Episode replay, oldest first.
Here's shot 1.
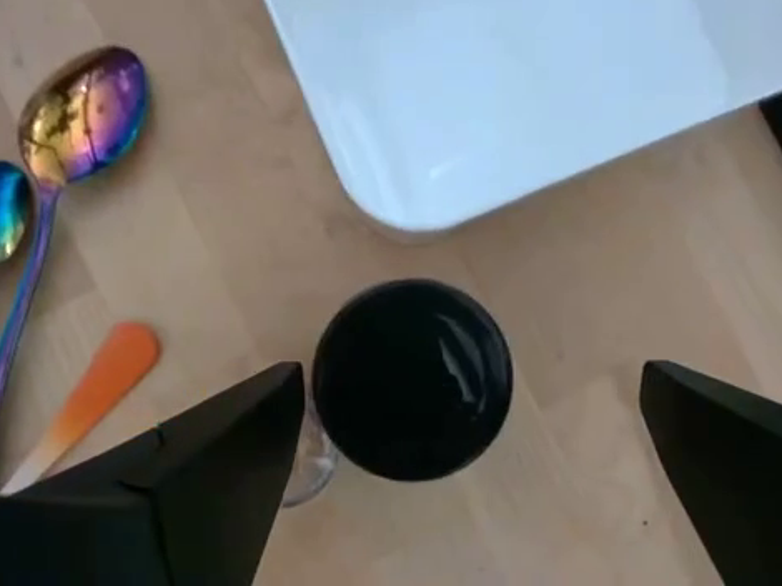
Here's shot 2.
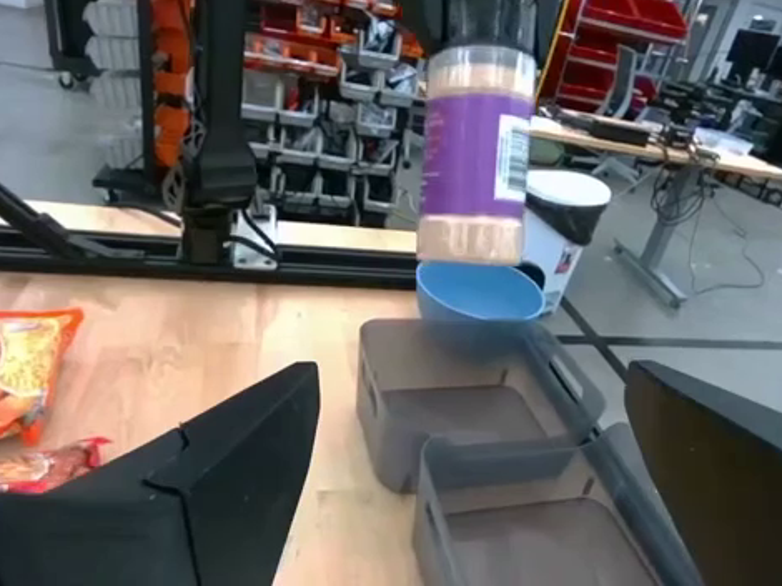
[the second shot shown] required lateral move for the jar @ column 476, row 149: right
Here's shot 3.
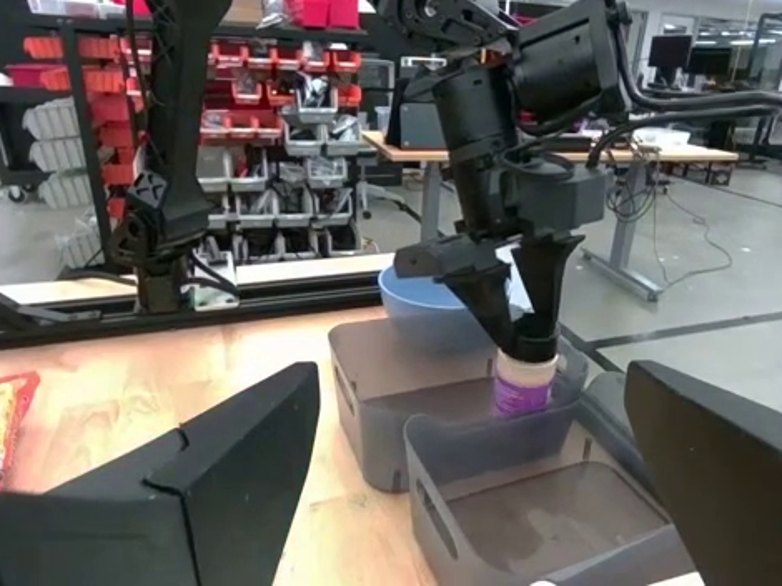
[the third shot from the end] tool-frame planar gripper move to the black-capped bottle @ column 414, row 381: left by 1 centimetre / down by 0 centimetres
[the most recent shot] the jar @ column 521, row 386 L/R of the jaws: right
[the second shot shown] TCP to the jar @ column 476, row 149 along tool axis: 13 centimetres
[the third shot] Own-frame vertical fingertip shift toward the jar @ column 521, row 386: down
